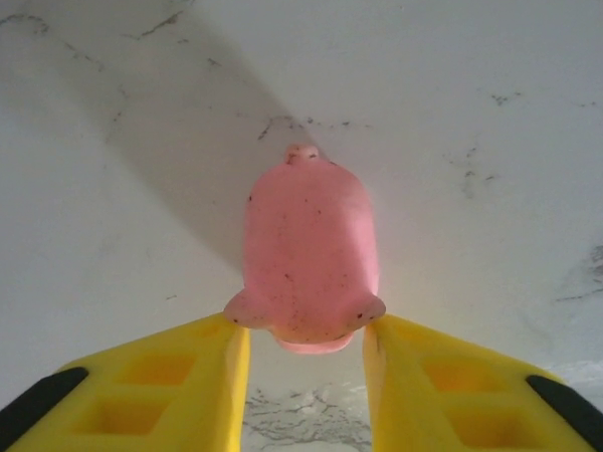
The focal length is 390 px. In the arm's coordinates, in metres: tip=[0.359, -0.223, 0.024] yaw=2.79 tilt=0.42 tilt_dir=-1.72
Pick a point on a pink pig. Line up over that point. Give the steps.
Pink pig: pixel (311, 269)
Going straight down, the gripper lands at: (308, 332)
Error right in the image ≈ 0.002 m
Error up in the image ≈ 0.019 m
Image right, in the arm's axes = (cos(yaw), sin(yaw)) = (cos(2.79), sin(2.79)) = (-0.939, 0.344)
Image up, in the arm's axes = (-sin(yaw), cos(yaw)) = (-0.344, -0.939)
Move = error right × image right + error up × image up = 0.002 × (-0.939, 0.344) + 0.019 × (-0.344, -0.939) = (-0.008, -0.017) m
Target = tip + move = (0.359, -0.223) + (-0.008, -0.017) = (0.351, -0.240) m
Length of the move = √((-0.008)² + (-0.017)²) = 0.019 m
Lined up already (within 0.02 m)? 0.019 < 0.02, so yes
